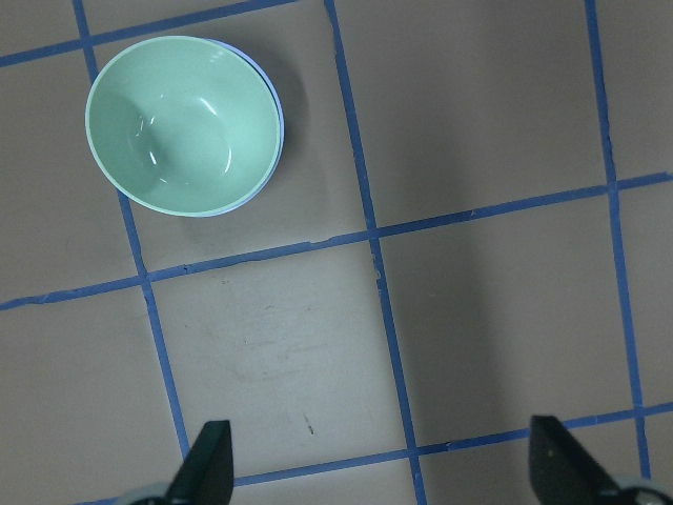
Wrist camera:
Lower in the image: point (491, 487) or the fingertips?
point (491, 487)
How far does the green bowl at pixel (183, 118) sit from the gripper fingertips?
0.396 metres
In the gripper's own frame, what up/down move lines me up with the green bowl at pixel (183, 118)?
up: 0.152 metres
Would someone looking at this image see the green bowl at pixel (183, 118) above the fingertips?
yes
